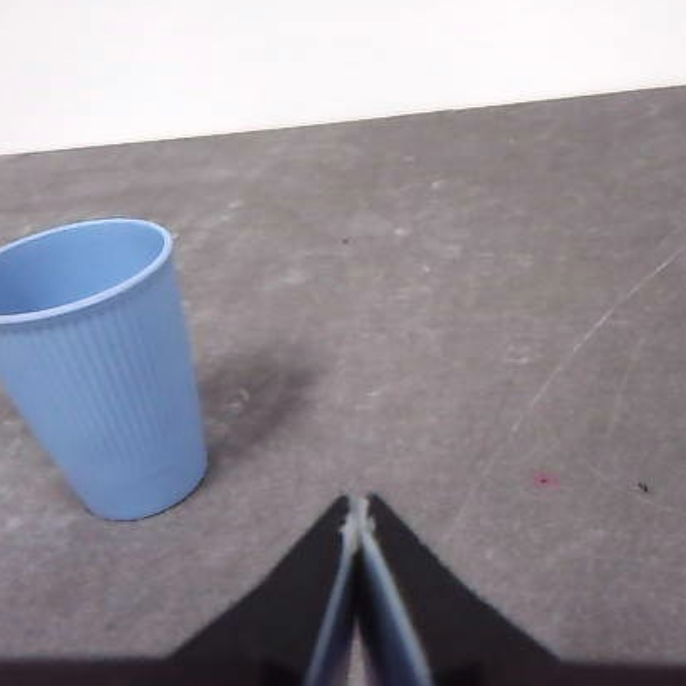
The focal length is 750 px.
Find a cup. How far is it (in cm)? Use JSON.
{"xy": [71, 312], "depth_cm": 25.6}
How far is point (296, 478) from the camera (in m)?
0.325
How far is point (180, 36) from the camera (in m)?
0.729
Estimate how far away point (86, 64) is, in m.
0.760
